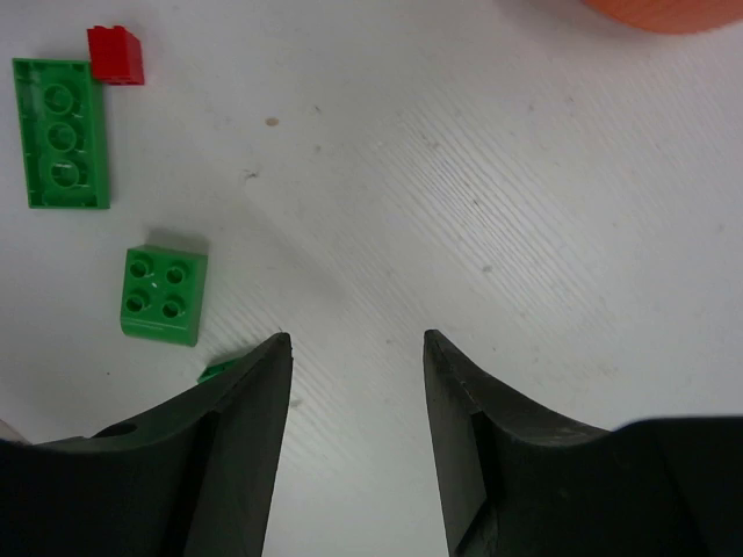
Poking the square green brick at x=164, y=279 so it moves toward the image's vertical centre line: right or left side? left
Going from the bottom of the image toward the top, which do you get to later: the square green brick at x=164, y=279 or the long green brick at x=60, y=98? the long green brick
